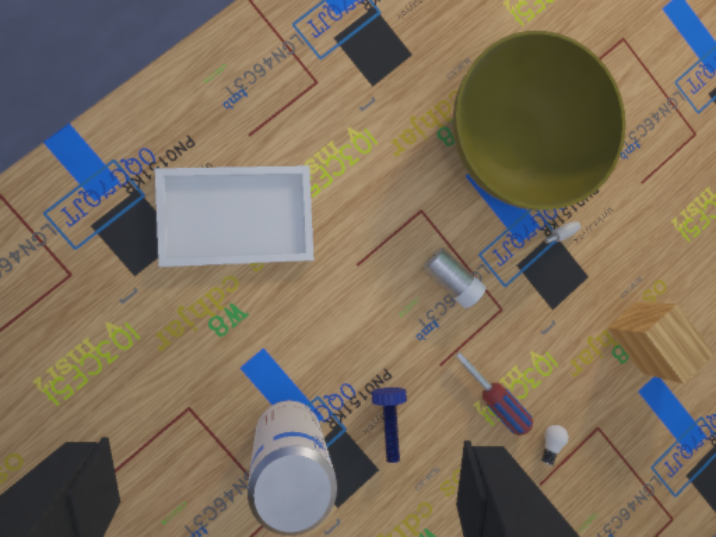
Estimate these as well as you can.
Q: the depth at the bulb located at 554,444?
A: Approx. 47.0cm
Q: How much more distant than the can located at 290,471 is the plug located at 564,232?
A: Approx. 16.1cm
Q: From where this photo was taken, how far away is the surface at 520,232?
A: Approx. 48.8cm
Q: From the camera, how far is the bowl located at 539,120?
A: Approx. 48.9cm
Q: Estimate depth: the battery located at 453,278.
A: Approx. 45.1cm
